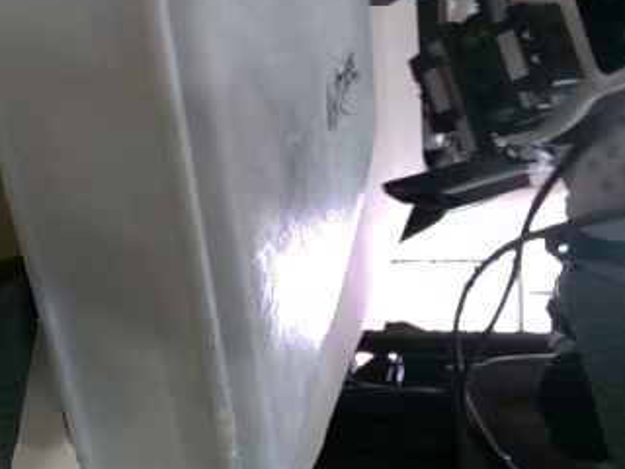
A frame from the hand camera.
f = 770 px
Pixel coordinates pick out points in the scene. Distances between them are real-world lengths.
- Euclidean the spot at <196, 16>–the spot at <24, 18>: 16 mm
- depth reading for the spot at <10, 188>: 77 mm
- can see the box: Y
